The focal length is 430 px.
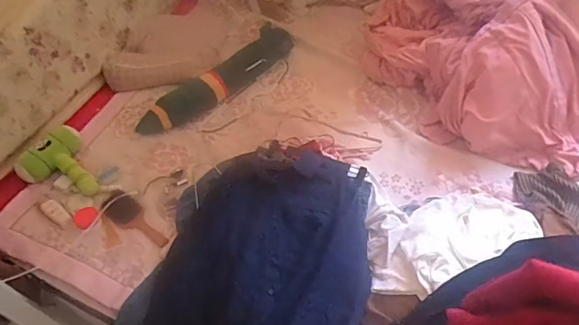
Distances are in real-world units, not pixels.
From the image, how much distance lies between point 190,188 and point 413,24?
0.851 m

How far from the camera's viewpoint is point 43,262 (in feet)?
3.496

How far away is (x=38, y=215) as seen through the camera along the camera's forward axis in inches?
44.97

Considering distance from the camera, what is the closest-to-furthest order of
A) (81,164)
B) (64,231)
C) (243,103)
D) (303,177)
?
(303,177) < (64,231) < (81,164) < (243,103)

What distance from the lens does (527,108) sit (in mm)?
1091

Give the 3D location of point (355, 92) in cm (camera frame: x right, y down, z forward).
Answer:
(21.1, -22.4, 137.3)

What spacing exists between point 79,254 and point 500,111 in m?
1.131

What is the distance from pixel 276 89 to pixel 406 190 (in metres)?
0.545

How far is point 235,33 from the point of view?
1.552 m

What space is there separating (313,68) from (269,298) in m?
0.824

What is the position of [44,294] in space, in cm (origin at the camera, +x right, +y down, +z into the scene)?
(-67.4, 36.4, 117.5)

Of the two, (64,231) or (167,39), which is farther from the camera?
(167,39)

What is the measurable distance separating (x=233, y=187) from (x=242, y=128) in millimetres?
306

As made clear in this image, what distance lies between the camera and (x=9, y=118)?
1.157 metres

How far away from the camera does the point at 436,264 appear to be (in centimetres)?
91.4

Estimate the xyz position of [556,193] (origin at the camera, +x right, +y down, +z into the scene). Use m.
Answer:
(0.651, 0.076, 1.043)

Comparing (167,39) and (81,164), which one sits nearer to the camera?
(81,164)

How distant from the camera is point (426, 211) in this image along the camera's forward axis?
1035 millimetres

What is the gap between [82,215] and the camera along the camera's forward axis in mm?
1144

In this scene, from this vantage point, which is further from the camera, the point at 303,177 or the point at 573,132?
the point at 573,132

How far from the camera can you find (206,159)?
1250 millimetres

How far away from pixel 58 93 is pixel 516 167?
1.323 meters

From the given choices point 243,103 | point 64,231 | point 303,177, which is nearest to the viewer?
point 303,177
